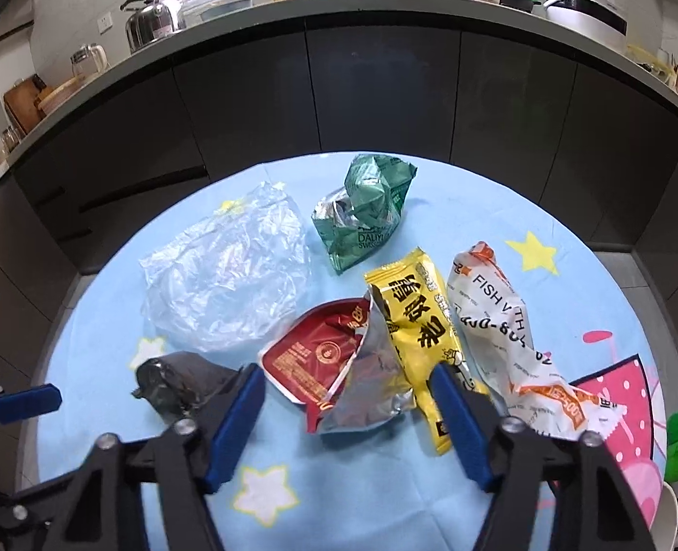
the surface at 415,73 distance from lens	54.7 centimeters.
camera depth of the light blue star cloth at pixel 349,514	11.6 centimeters.
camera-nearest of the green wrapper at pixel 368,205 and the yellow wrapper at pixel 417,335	The yellow wrapper.
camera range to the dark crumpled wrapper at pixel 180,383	12.5 centimeters.
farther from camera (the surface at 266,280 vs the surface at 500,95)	The surface at 500,95.
